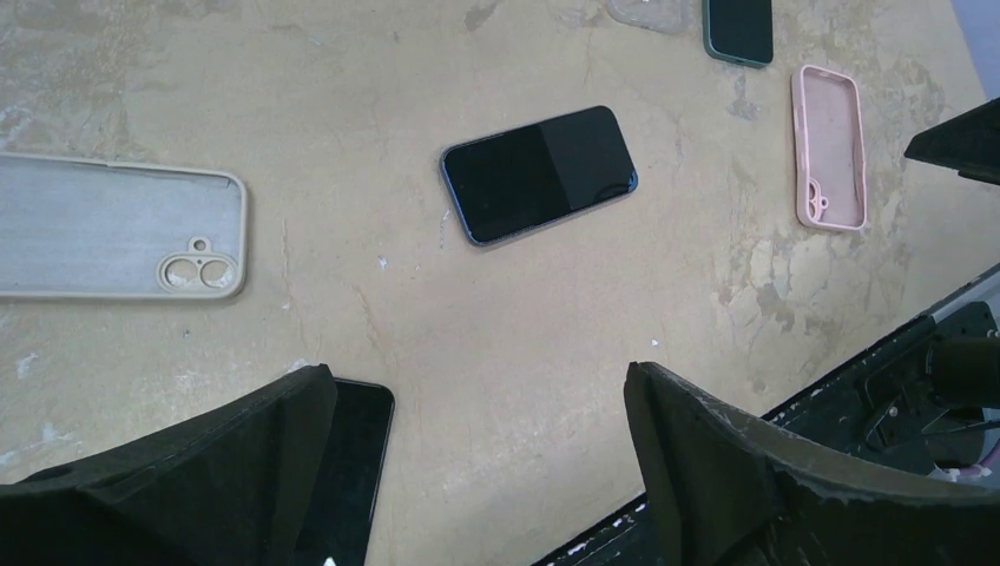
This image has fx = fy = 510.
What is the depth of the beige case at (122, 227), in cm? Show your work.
Real size ≈ 7.7 cm
Edge pixels: (120, 298), (124, 163)
Size in pixels = √((124 − 120)² + (298 − 163)²) = 135 px
Depth = focal length × real size ÷ size in pixels = 510 × 7.7 ÷ 135 = 29.1 cm
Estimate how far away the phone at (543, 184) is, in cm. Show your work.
Real size ≈ 7.1 cm
Edge pixels: (523, 126), (556, 220)
Size in pixels = √((556 − 523)² + (220 − 126)²) = 100 px
Depth = focal length × real size ÷ size in pixels = 510 × 7.1 ÷ 100 = 36.2 cm
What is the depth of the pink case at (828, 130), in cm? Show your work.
Real size ≈ 15.4 cm
Edge pixels: (827, 70), (832, 229)
Size in pixels = √((832 − 827)² + (229 − 70)²) = 159 px
Depth = focal length × real size ÷ size in pixels = 510 × 15.4 ÷ 159 = 49.4 cm
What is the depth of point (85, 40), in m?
0.284
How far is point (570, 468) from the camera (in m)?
0.356
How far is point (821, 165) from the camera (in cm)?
46.5
